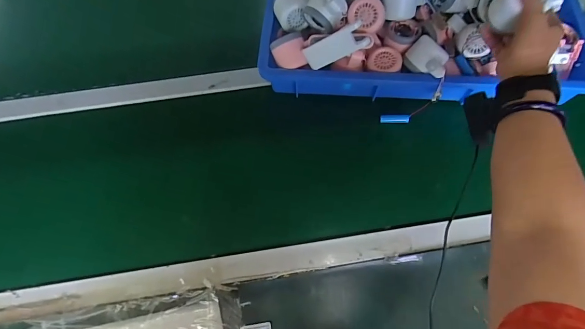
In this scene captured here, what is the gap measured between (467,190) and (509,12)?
25.6 cm

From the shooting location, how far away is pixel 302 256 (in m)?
0.524

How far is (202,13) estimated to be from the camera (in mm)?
870

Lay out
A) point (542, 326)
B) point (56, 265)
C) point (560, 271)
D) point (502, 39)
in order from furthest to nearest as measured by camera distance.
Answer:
point (56, 265) > point (502, 39) > point (560, 271) > point (542, 326)

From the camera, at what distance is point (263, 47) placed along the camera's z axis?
22.17 inches

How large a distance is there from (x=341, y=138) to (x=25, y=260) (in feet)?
3.274

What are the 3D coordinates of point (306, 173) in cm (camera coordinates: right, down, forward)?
(2.8, 1.8, 68.2)

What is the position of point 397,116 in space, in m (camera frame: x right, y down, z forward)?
(0.186, -0.086, 0.588)

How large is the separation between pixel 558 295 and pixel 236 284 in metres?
0.391

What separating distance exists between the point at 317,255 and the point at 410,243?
0.148 metres

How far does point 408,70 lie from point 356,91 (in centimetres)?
9.1

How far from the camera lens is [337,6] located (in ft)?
1.619

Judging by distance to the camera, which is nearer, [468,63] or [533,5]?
[533,5]

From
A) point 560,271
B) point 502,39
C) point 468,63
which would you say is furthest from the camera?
point 468,63

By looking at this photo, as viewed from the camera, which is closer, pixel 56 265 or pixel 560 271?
pixel 560 271

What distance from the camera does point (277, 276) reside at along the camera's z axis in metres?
0.512

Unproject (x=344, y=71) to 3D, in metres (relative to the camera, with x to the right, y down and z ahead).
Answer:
(0.092, -0.164, 0.583)

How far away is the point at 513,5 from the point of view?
1.365 ft

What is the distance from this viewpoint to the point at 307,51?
534 mm

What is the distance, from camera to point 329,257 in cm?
51.7

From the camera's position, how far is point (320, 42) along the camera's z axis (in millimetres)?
521

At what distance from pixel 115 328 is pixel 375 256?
398mm

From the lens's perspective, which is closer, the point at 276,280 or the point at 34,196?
the point at 276,280
